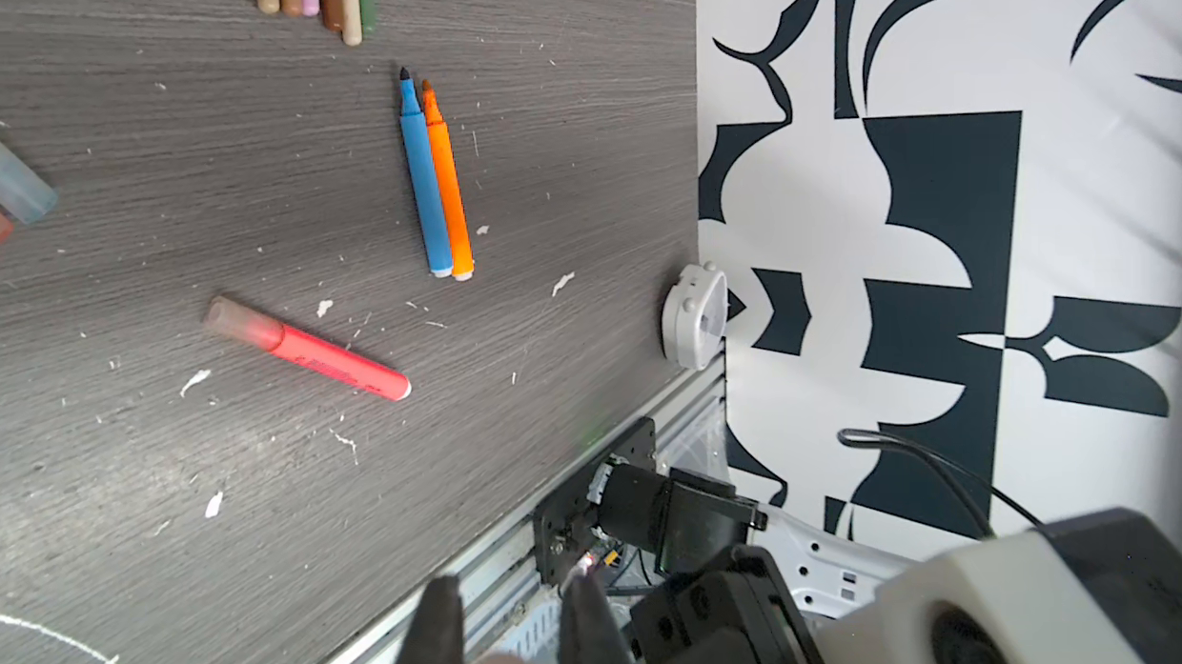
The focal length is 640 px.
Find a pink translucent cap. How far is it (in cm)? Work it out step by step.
Pixel: (231, 319)
Endpoints: (208, 310), (281, 339)
Span in pixels = sqrt((281 - 208)^2 + (339 - 310)^2) = 79 px
Actual span: about 3.6 cm
Depth = focal length * actual span / span in pixels = 640 * 3.6 / 79 = 29.2 cm
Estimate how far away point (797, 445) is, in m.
0.798
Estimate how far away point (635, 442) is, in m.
0.643
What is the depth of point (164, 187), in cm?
28.9
